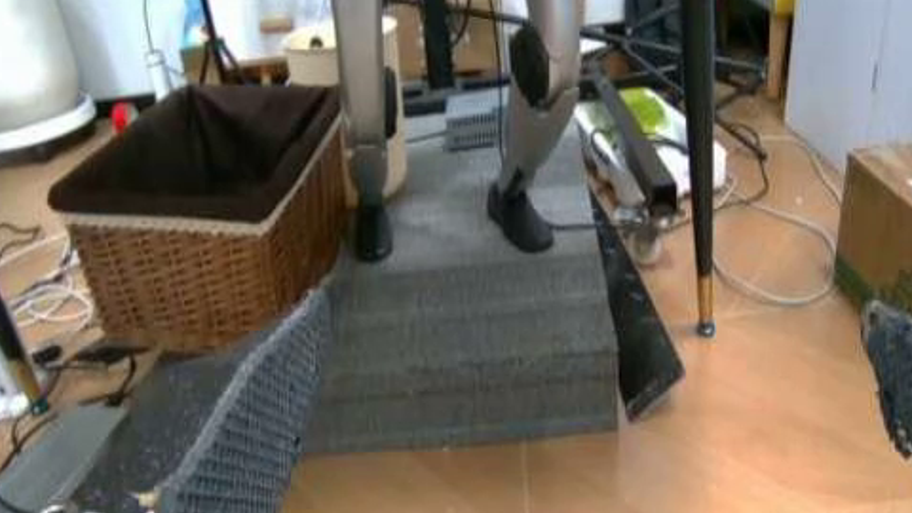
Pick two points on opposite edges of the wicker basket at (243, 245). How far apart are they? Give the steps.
Actual size ≈ 44.9 cm
Edges: (94, 295), (343, 213)
Apparent size = √((343 - 94)² + (295 - 213)²) = 262 px
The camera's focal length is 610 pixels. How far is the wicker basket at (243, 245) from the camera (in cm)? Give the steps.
Distance from the camera = focal length × actual size / apparent size = 610 × 44.9 / 262 = 104.5 cm
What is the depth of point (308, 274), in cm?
112.1
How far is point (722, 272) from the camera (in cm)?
130.6
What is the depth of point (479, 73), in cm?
215.2
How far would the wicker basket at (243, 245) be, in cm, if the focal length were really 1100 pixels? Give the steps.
Distance from the camera = focal length × actual size / apparent size = 1100 × 44.9 / 262 = 188.5 cm
